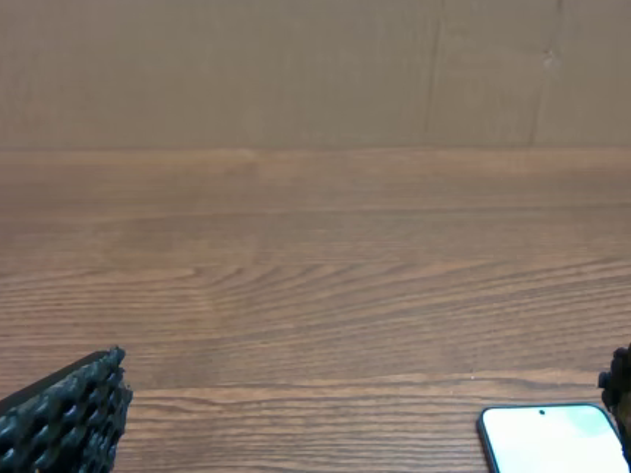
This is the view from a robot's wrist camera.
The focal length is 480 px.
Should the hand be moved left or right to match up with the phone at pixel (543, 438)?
right
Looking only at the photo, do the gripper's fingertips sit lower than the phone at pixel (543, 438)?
no
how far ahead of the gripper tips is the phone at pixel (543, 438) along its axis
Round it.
approximately 0.11m
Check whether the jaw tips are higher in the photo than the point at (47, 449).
yes
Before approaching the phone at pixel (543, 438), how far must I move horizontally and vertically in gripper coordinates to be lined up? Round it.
0.11m right; 0.16m down
